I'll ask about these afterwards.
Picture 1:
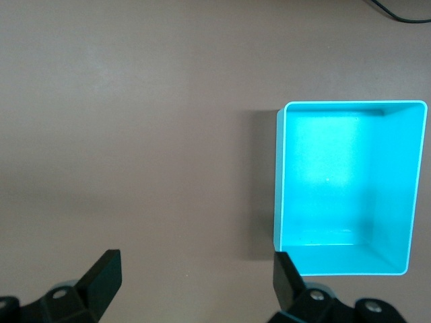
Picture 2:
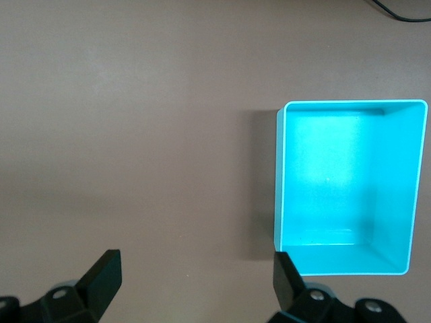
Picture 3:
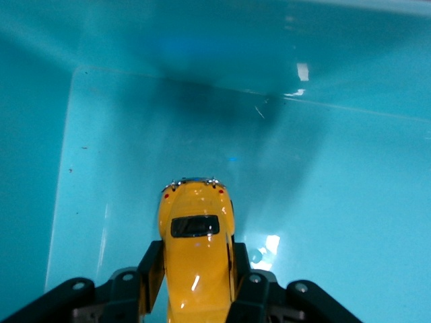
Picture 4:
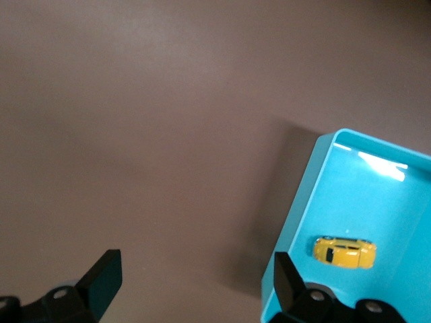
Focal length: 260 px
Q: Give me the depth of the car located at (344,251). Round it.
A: 0.44 m
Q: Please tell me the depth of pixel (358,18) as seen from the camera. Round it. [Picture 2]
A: 0.51 m
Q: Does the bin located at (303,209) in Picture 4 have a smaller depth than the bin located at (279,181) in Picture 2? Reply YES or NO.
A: YES
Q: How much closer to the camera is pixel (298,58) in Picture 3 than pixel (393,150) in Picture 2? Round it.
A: 0.39 m
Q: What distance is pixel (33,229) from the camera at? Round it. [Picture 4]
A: 0.51 m
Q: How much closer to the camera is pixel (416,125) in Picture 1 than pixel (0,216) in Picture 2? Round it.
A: 0.13 m
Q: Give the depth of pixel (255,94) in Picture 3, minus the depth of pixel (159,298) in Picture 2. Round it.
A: -0.44 m
